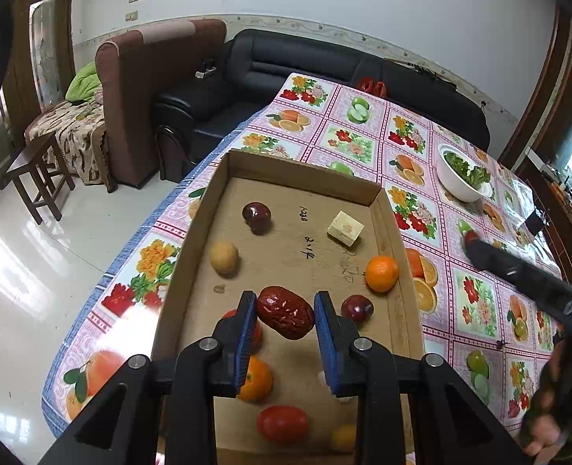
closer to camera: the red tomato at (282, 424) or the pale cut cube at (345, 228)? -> red tomato
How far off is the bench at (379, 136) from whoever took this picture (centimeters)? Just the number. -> 45.1
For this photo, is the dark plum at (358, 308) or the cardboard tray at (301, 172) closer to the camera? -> dark plum
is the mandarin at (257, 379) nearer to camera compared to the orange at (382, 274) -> yes
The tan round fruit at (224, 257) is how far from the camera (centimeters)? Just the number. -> 20.1
